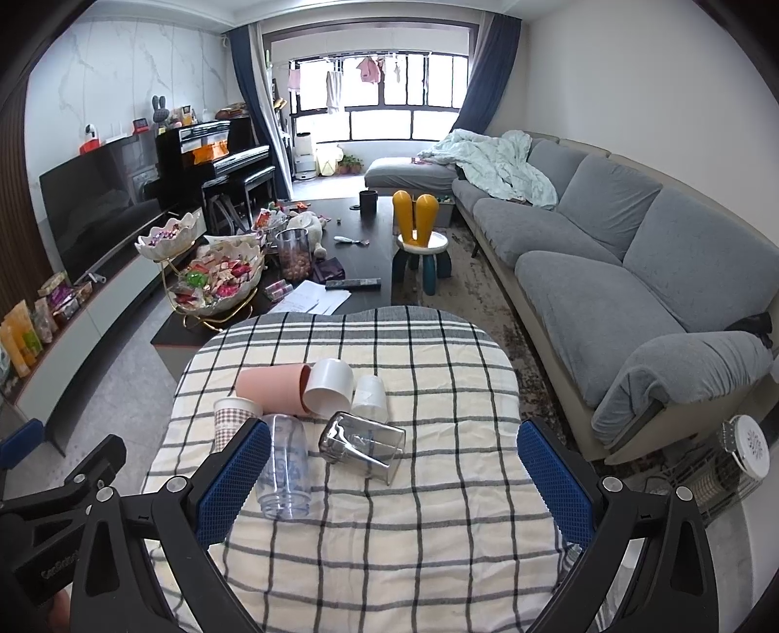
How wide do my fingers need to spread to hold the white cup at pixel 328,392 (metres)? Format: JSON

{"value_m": 0.061}

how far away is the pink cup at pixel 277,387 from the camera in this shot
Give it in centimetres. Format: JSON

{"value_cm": 38.3}

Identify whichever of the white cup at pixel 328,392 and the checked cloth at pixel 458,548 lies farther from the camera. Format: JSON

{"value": "white cup"}

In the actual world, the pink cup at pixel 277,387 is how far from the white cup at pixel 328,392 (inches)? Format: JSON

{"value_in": 2.9}

